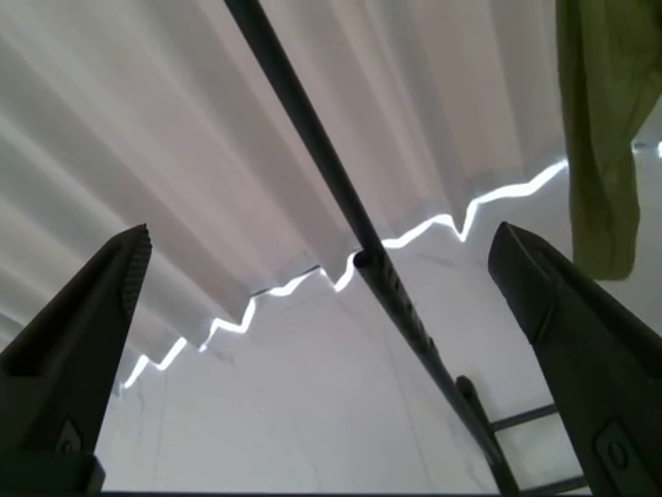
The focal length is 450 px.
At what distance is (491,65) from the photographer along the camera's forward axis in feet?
3.708

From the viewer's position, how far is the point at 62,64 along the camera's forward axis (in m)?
0.919

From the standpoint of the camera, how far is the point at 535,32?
1095mm

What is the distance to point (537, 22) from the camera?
107.7 cm

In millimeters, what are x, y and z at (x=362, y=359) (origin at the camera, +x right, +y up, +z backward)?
(82, -308, -1253)

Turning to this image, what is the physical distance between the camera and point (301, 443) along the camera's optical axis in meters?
1.166

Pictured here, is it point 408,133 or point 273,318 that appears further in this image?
point 273,318

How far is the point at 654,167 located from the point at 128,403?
5.713 ft

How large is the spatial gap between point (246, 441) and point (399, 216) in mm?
803

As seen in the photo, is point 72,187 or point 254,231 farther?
point 254,231

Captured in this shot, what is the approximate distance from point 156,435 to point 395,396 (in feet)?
2.543

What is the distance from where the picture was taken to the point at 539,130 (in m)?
1.285

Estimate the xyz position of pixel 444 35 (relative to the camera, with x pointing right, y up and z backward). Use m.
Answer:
(0.263, 0.500, -1.079)

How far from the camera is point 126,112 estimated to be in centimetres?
102.5

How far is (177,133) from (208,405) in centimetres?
82.1

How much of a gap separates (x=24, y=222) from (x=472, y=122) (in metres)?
1.224

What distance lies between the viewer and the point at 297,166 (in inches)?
48.96

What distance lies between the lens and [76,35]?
34.86 inches

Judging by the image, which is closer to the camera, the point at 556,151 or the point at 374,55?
the point at 374,55

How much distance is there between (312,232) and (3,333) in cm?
102.2

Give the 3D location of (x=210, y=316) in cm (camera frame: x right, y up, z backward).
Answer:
(-41.6, -23.5, -150.2)
